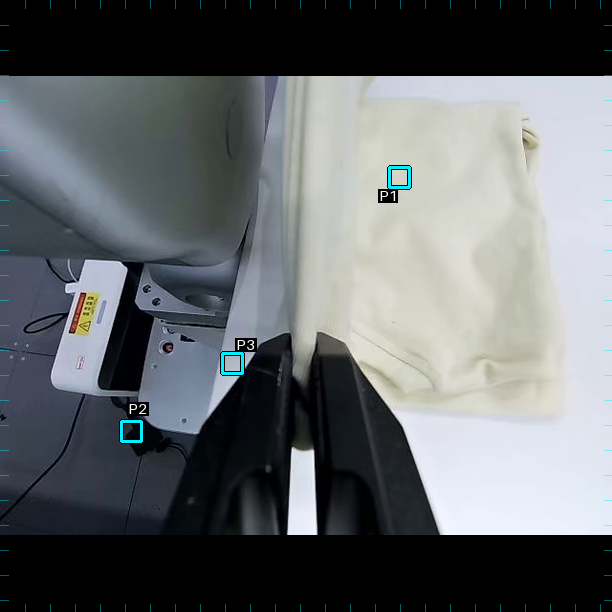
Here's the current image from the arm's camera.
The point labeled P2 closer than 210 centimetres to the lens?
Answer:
Yes.
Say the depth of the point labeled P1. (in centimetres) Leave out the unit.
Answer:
21.2
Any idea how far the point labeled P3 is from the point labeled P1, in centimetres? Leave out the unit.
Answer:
17.9
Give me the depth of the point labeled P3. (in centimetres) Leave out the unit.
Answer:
20.0
